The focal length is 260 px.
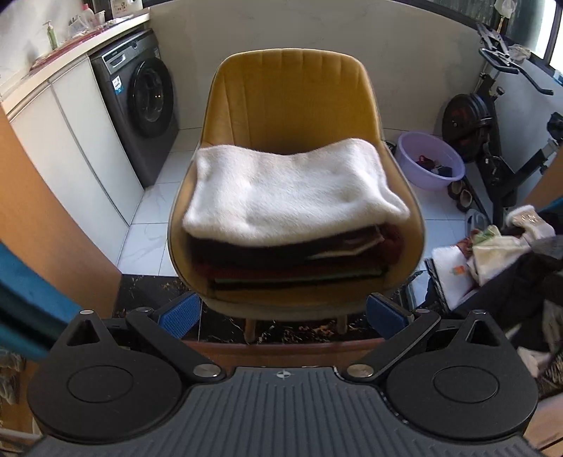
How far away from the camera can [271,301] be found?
558 millimetres

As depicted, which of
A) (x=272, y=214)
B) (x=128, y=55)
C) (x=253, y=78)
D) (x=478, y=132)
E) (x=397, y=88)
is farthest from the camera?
(x=397, y=88)

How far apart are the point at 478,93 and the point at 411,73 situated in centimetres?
47.2

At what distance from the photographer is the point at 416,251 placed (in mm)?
500

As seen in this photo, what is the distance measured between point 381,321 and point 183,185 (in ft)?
1.680

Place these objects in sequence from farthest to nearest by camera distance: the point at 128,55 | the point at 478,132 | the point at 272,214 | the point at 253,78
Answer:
the point at 478,132
the point at 128,55
the point at 253,78
the point at 272,214

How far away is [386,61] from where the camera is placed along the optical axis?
1.294m

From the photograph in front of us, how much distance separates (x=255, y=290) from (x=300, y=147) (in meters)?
0.376

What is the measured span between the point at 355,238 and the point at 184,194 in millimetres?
356

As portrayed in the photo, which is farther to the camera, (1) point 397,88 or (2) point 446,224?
(1) point 397,88

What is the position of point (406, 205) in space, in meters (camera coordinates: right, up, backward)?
(0.271, 0.061, -0.520)

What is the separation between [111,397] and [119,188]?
1321mm

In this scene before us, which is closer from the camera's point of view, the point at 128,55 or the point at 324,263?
the point at 324,263

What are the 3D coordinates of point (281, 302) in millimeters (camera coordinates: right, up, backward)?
(1, -149, -557)

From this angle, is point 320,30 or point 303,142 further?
point 320,30

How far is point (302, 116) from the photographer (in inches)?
24.31

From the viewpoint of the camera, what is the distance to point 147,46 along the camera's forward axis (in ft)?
3.400

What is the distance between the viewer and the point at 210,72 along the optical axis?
4.498 ft

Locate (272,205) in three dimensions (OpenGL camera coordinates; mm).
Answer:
(-16, 54, -508)

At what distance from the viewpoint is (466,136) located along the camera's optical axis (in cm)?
123.4

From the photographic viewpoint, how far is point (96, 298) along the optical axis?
0.843 meters

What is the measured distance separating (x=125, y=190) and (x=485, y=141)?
1.948 metres

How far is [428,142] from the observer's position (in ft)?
4.711
